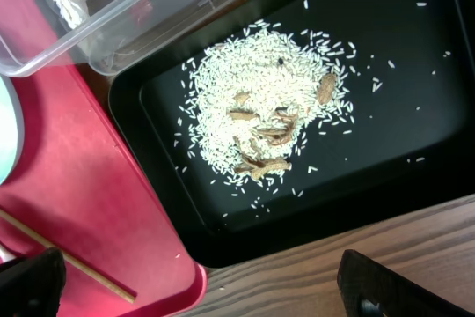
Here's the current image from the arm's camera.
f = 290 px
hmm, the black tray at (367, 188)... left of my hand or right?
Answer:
Right
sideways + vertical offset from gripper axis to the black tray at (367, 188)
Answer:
Right by 14.3 centimetres / down by 5.5 centimetres
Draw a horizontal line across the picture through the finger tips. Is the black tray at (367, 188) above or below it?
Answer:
Above
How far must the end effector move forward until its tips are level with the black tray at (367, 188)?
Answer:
14.2 centimetres
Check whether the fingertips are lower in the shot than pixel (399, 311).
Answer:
No
